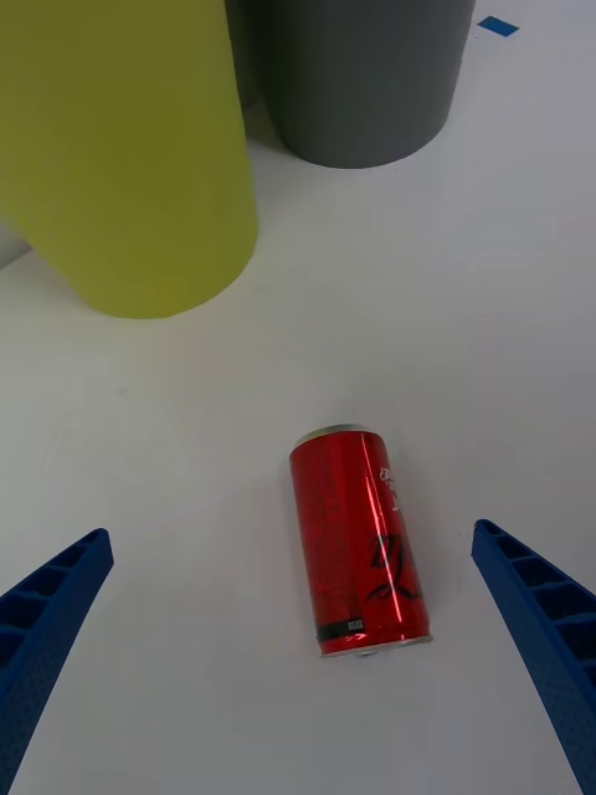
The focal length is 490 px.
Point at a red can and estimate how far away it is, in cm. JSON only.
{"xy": [363, 580], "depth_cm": 21.5}
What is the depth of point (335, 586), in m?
0.219
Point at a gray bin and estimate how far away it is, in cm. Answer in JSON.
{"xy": [340, 83], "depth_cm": 33.6}
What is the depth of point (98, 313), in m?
0.375
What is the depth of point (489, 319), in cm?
32.2
